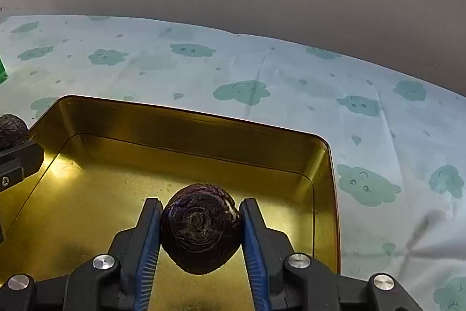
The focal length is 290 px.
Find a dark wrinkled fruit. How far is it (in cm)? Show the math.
Position in the image: (200, 221)
Endpoints: (174, 194), (227, 260)
Size in pixels = sqrt((227 - 174)**2 + (260 - 194)**2) = 85 px
Actual size ~ 3.4 cm
Distance from the camera = focal length * actual size / size in pixels = 290 * 3.4 / 85 = 11.6 cm
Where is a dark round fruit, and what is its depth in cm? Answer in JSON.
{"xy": [7, 130], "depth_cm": 13.8}
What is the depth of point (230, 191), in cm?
23.2
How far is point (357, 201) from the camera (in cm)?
22.2
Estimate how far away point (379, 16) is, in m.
0.437
